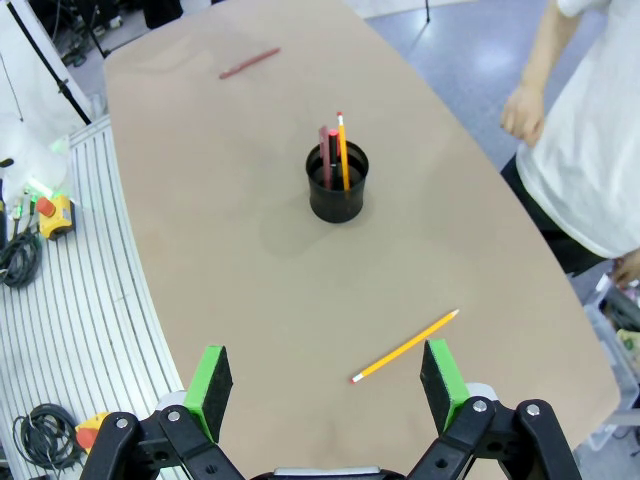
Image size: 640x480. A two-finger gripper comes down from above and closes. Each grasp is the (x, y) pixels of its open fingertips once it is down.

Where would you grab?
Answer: [[305, 197], [369, 195]]

